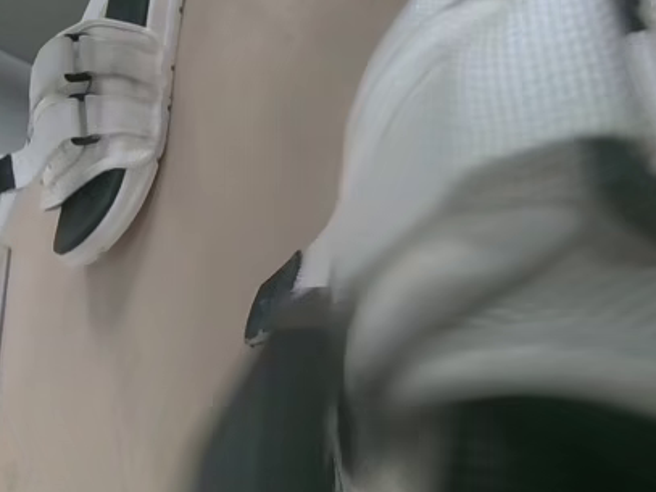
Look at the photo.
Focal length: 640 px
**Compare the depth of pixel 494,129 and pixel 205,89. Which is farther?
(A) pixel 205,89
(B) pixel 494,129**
(A)

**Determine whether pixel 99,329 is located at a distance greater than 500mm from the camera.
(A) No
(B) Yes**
(A)

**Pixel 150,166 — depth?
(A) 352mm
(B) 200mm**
(A)

